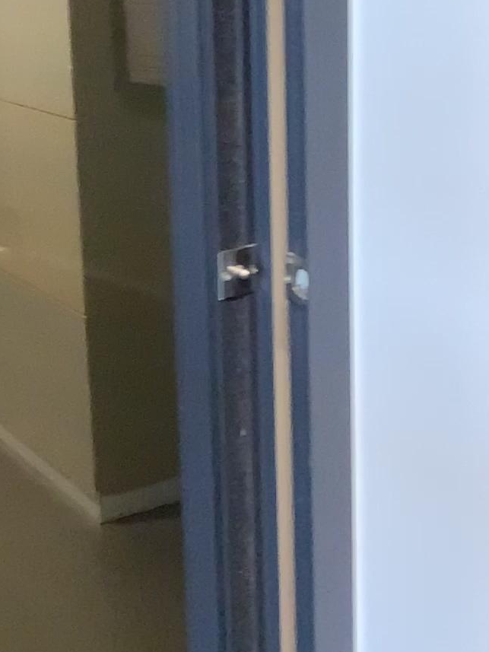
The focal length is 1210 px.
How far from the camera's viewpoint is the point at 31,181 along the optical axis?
130 inches

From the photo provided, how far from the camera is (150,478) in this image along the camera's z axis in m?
3.31

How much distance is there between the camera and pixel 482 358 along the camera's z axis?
110cm

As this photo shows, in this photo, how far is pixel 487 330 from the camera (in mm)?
1091

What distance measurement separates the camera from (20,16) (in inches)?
123

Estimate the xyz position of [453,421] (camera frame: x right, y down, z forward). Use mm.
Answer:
(191, 86, 1149)

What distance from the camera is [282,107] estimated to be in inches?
45.8

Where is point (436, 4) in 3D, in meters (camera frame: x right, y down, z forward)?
(0.17, -0.28, 1.03)

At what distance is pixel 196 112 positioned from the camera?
122cm

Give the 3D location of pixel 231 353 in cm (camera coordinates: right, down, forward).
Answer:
(-1, 3, 129)

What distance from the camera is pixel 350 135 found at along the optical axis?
1147 millimetres

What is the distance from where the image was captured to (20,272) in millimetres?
3489
